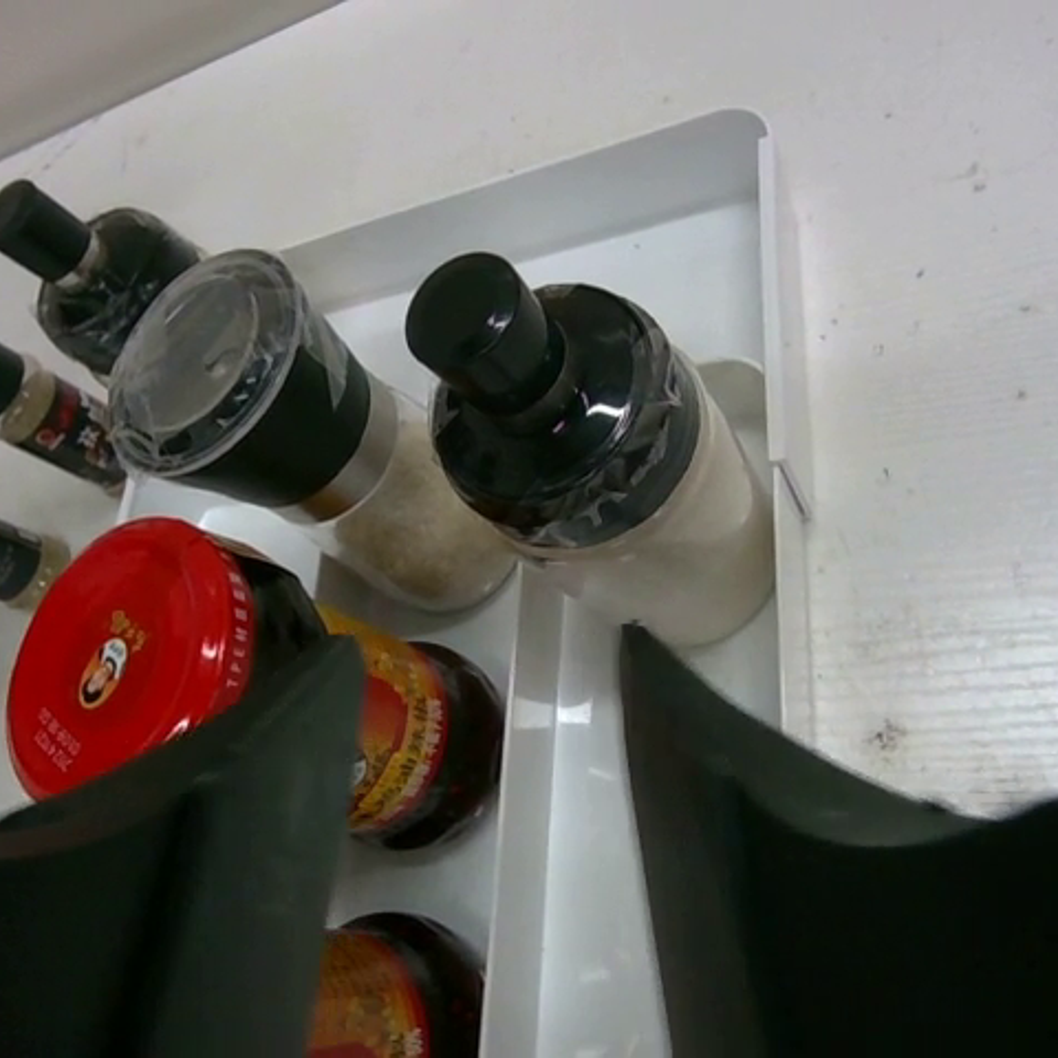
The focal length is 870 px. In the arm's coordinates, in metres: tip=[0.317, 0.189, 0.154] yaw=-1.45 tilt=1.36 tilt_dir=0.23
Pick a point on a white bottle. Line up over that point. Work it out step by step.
White bottle: pixel (657, 497)
Going straight down, the gripper lands at: (709, 777)
Offset right in the image ~ 0.022 m, after correcting for the viewing angle (in raw pixels, the point is left of the landing spot)
Offset up in the image ~ 0.041 m
Image right, in the arm's axes = (cos(yaw), sin(yaw)) = (cos(-1.45), sin(-1.45)) = (0.121, -0.993)
Image up, in the arm's axes = (-sin(yaw), cos(yaw)) = (0.993, 0.121)
Move = offset right * image right + offset up * image up = 0.022 * (0.121, -0.993) + 0.041 * (0.993, 0.121) = (0.043, -0.017) m
Goal = tip + move = (0.317, 0.189) + (0.043, -0.017) = (0.360, 0.172) m
Length of the move = sqrt(0.043**2 + (-0.017)**2) = 0.046 m
Lined up before moving (within 0.02 m)? 0.046 >= 0.02, so no
